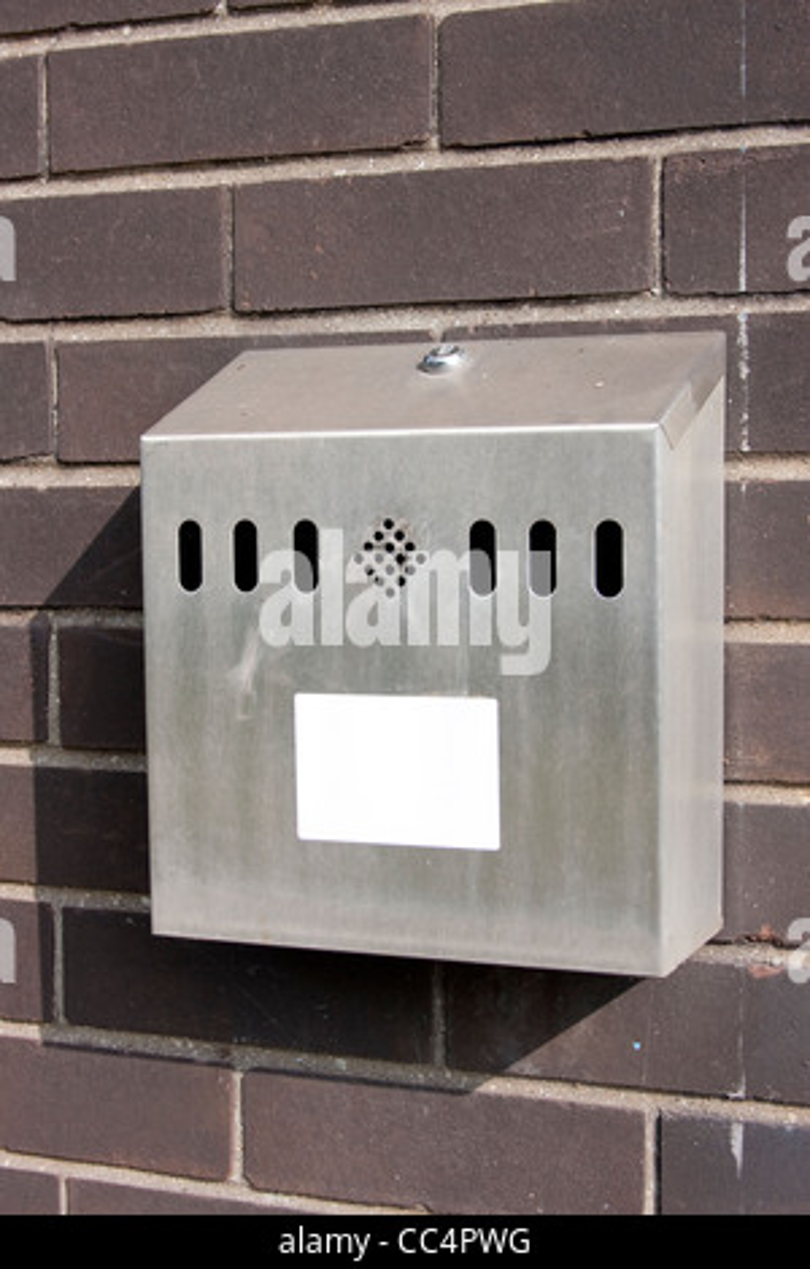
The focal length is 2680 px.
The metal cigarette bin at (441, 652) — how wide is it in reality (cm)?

28

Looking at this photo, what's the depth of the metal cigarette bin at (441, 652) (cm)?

129

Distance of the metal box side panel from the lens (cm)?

132

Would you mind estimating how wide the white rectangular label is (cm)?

10

